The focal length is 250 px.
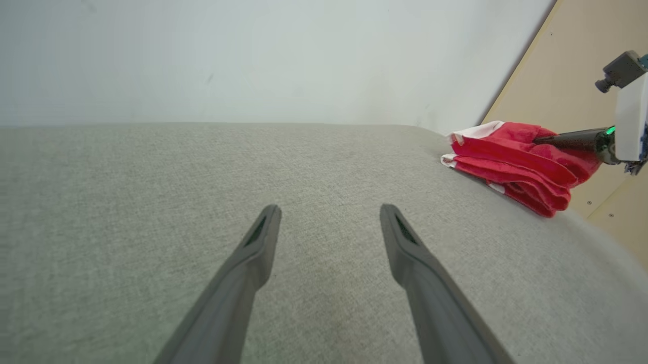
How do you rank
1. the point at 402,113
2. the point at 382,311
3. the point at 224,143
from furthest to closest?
the point at 402,113, the point at 224,143, the point at 382,311

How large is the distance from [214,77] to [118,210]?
36.3 cm

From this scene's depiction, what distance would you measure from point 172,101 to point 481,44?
1042mm

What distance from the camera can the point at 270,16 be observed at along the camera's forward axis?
0.428m

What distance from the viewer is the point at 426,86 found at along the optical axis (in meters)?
0.835

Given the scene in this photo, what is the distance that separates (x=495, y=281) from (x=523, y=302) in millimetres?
19

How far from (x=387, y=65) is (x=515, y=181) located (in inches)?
19.21

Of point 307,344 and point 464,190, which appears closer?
point 307,344

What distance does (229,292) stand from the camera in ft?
0.211

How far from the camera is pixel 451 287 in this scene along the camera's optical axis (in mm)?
63

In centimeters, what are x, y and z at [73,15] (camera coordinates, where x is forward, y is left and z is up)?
(28.6, 30.4, 19.9)

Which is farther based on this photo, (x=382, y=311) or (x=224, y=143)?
(x=224, y=143)

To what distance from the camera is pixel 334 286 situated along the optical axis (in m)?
0.125

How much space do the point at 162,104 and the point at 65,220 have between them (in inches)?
13.65

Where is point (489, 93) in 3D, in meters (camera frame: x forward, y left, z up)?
(1.130, -0.777, 0.382)

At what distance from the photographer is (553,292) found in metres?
0.176

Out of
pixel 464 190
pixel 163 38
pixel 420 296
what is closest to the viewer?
pixel 420 296

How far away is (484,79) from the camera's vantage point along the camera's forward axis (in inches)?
41.79

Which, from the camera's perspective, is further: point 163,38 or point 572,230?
point 163,38

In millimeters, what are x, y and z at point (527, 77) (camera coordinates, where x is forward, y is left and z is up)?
(943, -808, 390)

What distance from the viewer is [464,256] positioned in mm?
181

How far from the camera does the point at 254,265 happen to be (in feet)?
0.252

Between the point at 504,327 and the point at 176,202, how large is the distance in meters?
0.201
